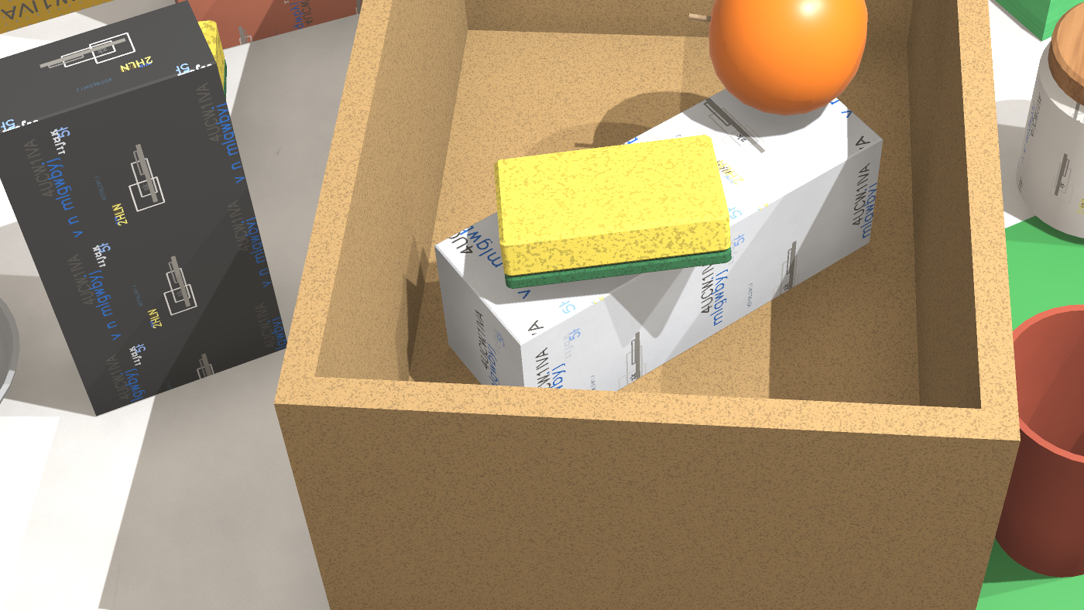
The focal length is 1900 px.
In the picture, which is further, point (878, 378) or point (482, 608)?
point (878, 378)

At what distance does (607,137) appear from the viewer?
0.97 meters

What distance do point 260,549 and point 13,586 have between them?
108mm

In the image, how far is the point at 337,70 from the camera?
1.02 metres

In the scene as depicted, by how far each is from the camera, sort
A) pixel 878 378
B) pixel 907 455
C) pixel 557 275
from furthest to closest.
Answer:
pixel 878 378 > pixel 557 275 > pixel 907 455

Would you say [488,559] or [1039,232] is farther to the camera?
[1039,232]

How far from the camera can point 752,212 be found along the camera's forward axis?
2.760 feet

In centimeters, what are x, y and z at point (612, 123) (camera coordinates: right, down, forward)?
(3.6, -9.4, 98.1)

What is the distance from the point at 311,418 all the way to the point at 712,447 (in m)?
0.14

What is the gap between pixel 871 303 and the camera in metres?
0.90

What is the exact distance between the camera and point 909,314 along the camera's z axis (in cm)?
89.5

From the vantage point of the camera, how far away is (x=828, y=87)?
0.84 m

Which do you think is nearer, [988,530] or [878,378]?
[988,530]

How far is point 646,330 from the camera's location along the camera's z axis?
2.803ft

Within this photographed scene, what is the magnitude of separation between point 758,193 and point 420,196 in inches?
6.36

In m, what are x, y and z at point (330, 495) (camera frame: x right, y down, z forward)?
(-0.080, 0.072, 0.719)

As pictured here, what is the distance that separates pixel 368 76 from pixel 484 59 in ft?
0.81

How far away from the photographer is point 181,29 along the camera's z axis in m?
0.77

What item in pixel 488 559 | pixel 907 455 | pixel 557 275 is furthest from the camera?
pixel 557 275

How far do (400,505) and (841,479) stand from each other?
0.546 ft

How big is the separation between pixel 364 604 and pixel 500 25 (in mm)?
368

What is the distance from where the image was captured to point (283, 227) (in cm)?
95.2

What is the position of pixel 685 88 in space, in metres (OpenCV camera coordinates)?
(0.075, -0.113, 0.994)
